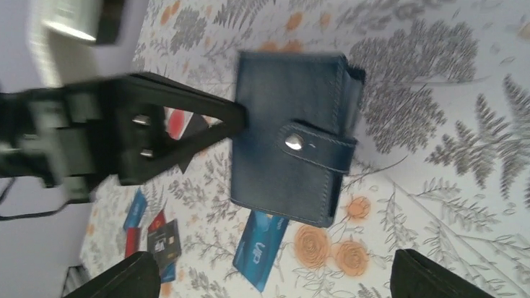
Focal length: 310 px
**Question:** Which way does the black card at 163,245 travel if it's shoved outward, away from the photo's middle, right or left?
**Answer:** Left

**Question:** A mislabeled point sits on the black card at 163,245 although it was supposed to mark the teal credit card at 265,227. Is the mistake an offset to the left or right?
**Answer:** Left

**Question:** Suppose this picture is shown in a mirrored, selfie-style preview. Does the red card at 159,221 appear on the left or right side of the teal credit card at 265,227?
**Answer:** Right

